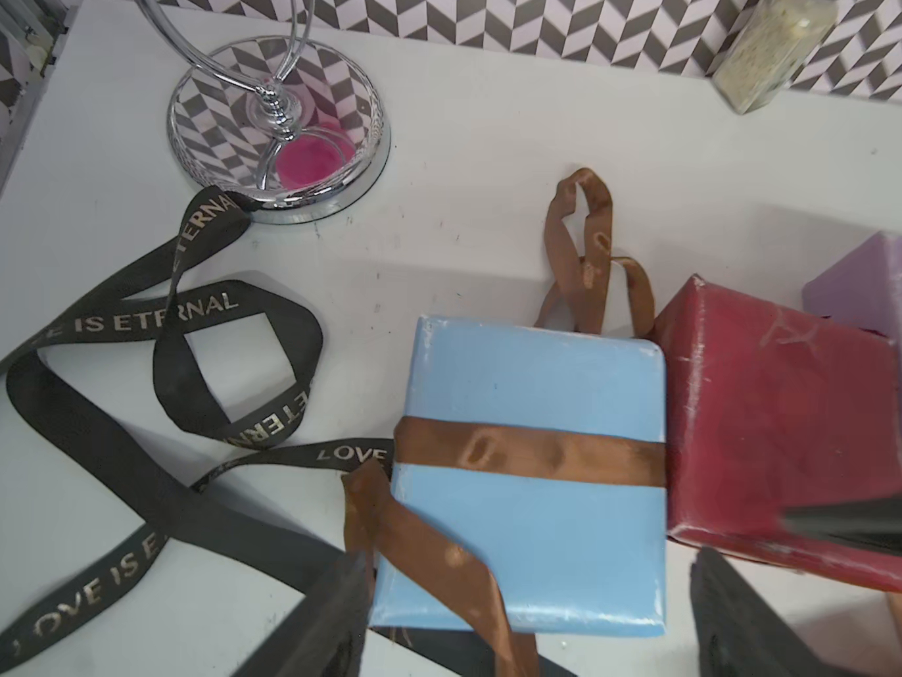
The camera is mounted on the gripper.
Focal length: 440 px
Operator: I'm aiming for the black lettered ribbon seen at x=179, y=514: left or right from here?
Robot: left
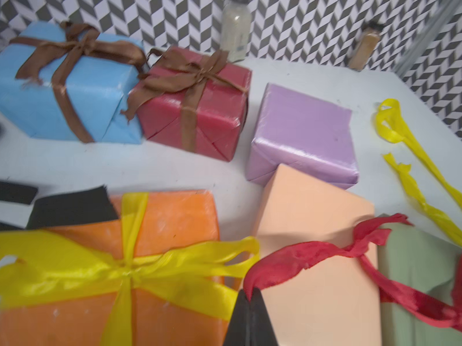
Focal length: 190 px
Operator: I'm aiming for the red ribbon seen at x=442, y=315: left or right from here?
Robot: right
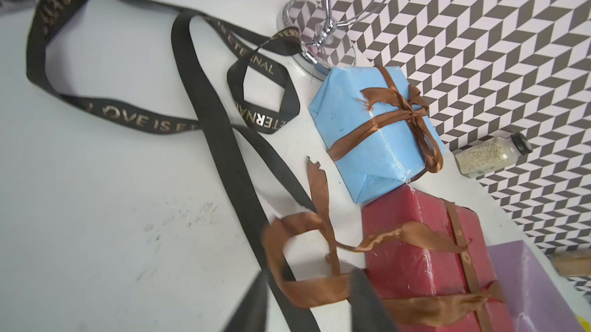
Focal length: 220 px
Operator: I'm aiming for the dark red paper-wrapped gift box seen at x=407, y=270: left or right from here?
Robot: right
